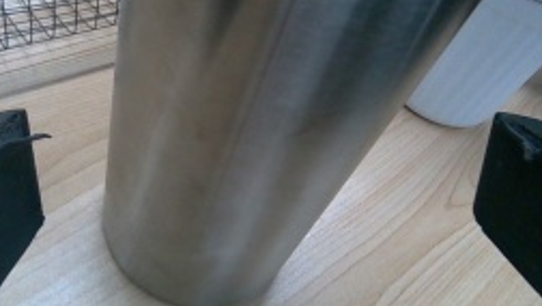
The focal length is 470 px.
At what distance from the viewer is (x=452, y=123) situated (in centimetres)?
32.1

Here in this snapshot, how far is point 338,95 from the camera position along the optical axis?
0.361 ft

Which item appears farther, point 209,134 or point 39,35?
point 39,35

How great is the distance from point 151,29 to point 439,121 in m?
0.255

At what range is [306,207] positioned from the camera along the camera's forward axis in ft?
0.495

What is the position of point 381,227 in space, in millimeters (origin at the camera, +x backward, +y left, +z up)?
(-254, -58, -39)

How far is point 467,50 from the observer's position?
0.914ft

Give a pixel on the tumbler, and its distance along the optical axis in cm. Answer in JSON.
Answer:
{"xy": [257, 93], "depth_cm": 10.9}

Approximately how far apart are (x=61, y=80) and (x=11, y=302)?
0.406 ft

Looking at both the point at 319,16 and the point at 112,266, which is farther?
the point at 112,266

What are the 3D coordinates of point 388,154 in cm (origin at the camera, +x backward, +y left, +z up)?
(-29.2, -7.0, 0.0)

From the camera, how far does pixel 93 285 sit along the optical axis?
0.189 metres

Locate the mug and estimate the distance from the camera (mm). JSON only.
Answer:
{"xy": [502, 39], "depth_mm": 267}

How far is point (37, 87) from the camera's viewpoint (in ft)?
0.789

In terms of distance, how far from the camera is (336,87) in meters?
0.108

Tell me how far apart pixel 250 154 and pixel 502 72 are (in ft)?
0.717

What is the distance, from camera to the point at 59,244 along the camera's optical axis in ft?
0.637

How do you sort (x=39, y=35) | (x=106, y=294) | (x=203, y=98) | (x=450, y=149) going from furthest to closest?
(x=450, y=149), (x=39, y=35), (x=106, y=294), (x=203, y=98)

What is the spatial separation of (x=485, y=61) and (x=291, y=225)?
186mm
